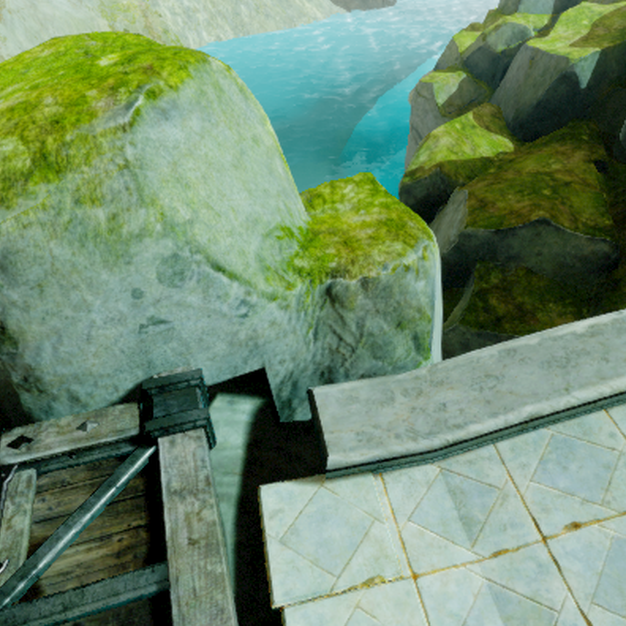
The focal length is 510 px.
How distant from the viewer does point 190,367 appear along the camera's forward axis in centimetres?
425

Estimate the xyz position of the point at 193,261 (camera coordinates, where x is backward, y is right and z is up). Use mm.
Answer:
(-3836, -856, 361)

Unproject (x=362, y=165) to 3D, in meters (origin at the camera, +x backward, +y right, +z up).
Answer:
(-32.26, 3.27, 9.12)

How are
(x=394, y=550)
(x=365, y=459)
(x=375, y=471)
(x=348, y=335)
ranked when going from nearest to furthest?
(x=394, y=550) → (x=365, y=459) → (x=375, y=471) → (x=348, y=335)

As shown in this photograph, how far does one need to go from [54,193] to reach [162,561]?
2.46m

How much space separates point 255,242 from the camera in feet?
14.3

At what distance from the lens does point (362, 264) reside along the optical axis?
455 cm

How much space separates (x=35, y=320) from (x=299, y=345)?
6.83ft

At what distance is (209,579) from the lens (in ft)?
9.61

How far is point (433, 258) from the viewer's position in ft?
16.0

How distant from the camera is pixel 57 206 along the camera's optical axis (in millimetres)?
3529

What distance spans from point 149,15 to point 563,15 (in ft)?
97.9

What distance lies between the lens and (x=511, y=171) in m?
14.3

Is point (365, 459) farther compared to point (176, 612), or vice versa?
point (365, 459)

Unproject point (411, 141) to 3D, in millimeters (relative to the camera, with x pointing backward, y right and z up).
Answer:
(-23198, 4568, 7657)

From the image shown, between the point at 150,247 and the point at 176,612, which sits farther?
the point at 150,247

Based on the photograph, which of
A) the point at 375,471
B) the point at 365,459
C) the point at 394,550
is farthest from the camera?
the point at 375,471

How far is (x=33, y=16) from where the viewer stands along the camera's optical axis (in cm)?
3309

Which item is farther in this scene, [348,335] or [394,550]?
[348,335]

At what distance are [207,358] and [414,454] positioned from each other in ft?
6.24

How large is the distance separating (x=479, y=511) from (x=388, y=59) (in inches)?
2168

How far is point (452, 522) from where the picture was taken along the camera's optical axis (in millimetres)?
3360

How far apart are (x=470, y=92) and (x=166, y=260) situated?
70.1 feet
